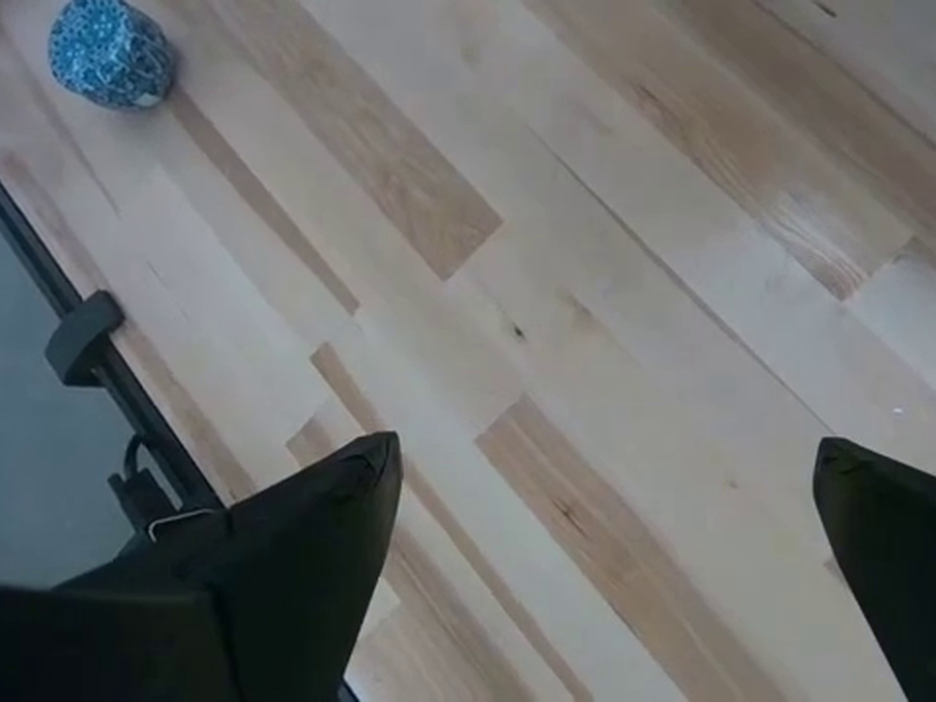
offset from gripper axis to the blue patterned candle stick holder near <110, 51>:
267 millimetres left and 92 millimetres up
lens-to-blue patterned candle stick holder near <110, 51> distance:
364 millimetres
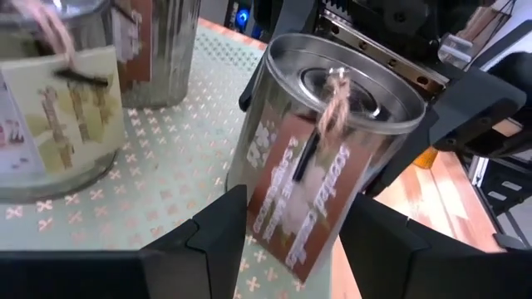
offset from gripper axis to the tag near <71, 115>:
82 millimetres left and 35 millimetres up
lens-to-tag near <71, 115> distance:
98 millimetres
